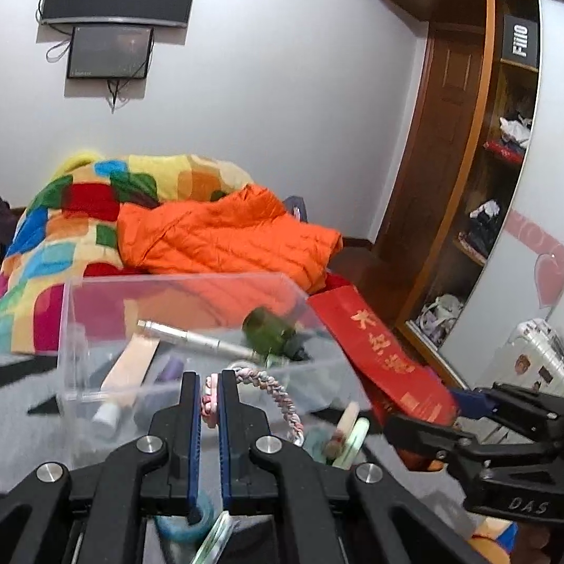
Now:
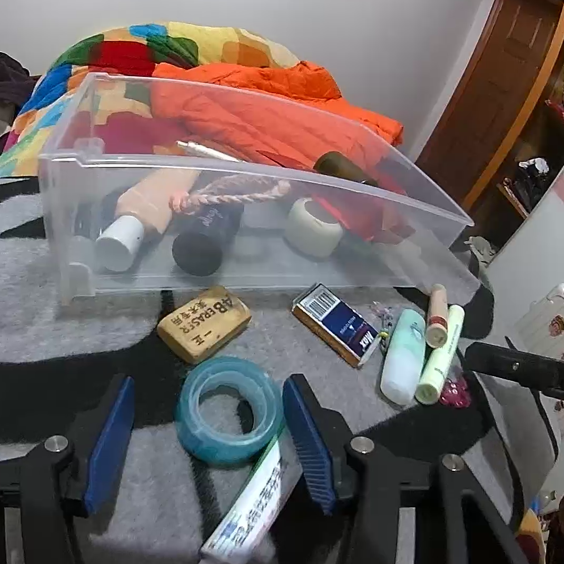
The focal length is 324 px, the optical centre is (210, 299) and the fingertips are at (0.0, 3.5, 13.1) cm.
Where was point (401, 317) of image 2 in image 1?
[308, 438]
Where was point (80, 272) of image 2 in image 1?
[85, 439]
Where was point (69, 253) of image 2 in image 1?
[76, 429]
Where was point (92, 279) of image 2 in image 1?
[92, 444]
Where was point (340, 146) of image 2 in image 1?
[267, 296]
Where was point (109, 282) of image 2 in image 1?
[102, 443]
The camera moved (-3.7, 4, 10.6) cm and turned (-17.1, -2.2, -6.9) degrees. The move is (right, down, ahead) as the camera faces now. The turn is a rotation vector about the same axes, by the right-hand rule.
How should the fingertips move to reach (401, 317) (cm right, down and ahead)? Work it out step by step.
In image 1: (308, 438)
Lens distortion: too large to triangulate
Depth ≈ 18.1 cm
Right of the camera ≈ 12.1 cm
Down from the camera ≈ 1.1 cm
From the fingertips = (right, down, depth) − fingertips = (12.1, 1.1, 18.1) − (0.0, 3.5, 13.1) = (12.1, -2.4, 5.0) cm
Between the fingers? no
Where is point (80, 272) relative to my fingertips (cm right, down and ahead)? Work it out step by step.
In image 1: (85, 439)
Lens distortion: too large to triangulate
Depth ≈ 13.7 cm
Right of the camera ≈ -5.8 cm
Down from the camera ≈ -1.2 cm
From the fingertips = (right, down, depth) − fingertips = (-5.8, -1.2, 13.7) − (0.0, 3.5, 13.1) = (-5.8, -4.7, 0.6) cm
Between the fingers? no
